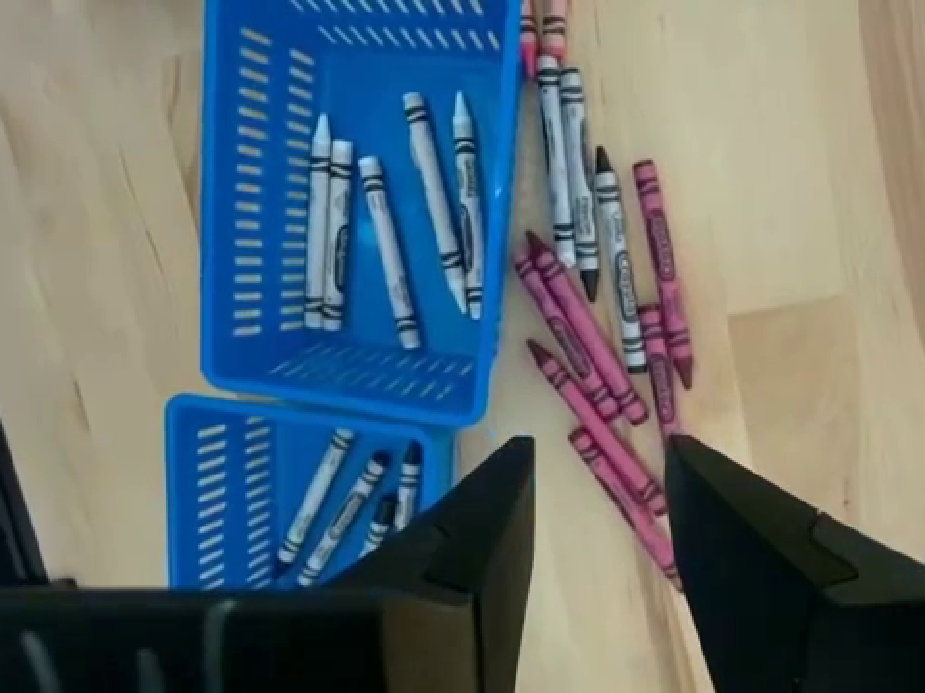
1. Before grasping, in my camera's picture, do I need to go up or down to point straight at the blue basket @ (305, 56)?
up
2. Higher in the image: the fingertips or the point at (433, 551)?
the fingertips
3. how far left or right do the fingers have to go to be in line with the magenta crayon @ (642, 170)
2.7 cm right
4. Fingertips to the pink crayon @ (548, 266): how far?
~15.6 cm
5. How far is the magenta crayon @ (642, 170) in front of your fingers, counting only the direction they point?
~15.8 cm
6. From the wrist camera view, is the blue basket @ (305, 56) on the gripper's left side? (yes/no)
yes
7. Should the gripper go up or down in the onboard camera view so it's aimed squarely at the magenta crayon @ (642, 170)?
up
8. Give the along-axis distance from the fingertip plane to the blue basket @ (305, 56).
~18.5 cm
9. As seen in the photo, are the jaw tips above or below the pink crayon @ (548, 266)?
below
